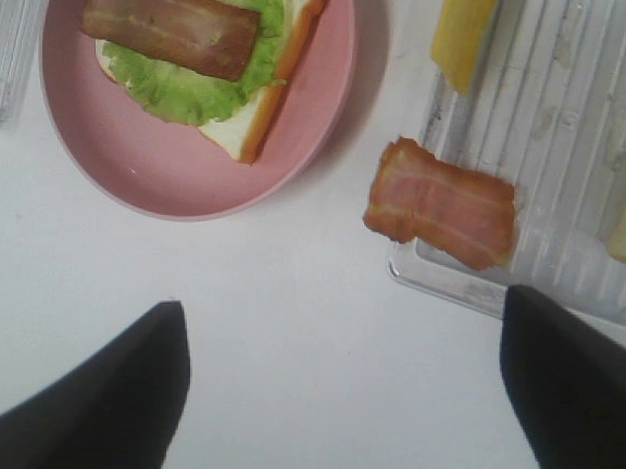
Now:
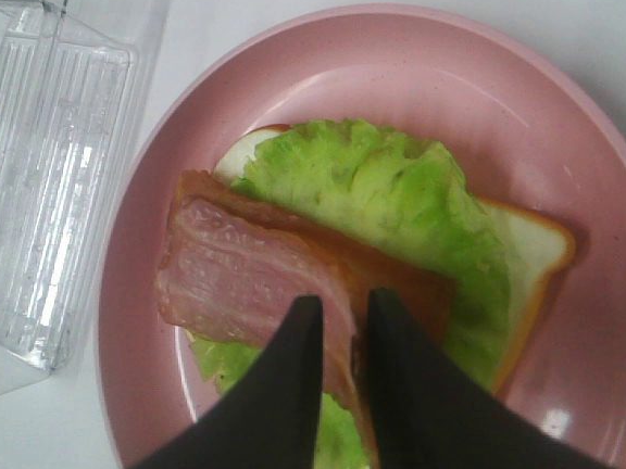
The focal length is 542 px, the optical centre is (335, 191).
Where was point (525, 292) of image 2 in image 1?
[292, 17]
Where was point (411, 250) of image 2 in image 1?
[237, 0]
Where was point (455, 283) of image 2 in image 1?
[259, 13]
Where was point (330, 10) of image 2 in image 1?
out of view
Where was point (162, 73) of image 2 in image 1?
out of view
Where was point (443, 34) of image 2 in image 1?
out of view
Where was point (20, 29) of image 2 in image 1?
out of view
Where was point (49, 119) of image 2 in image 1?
out of view
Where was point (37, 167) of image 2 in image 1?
out of view
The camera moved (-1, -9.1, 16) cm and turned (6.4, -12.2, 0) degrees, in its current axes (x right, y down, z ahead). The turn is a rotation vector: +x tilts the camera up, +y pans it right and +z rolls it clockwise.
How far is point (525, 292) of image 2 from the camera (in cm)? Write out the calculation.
Match in image 1: (292, 17)
Lens distortion: small
Without the rotation = (292, 17) rotated by (-6.4, 12.2, 0) degrees = (408, 81)
Disparity in y = 81 - 292 = -211 px
Pixels from centre = 81 - 191 = -110 px
Depth = (focal length * move down - pixels from centre * move ahead) / disparity = (542 * (-9.1) - (-110) * 16) / (-211) = (-4932.2 - (-1760)) / (-211) = -3172.2 / (-211) = 15.0 cm
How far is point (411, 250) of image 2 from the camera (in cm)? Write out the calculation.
Match in image 1: (237, 0)
Lens distortion: small
Without the rotation = (237, 0) rotated by (-6.4, 12.2, 0) degrees = (355, 68)
Disparity in y = 68 - 250 = -182 px
Pixels from centre = 68 - 191 = -123 px
Depth = (focal length * move down - pixels from centre * move ahead) / disparity = (542 * (-9.1) - (-123) * 16) / (-182) = (-4932.2 - (-1968)) / (-182) = -2964.2 / (-182) = 16.3 cm
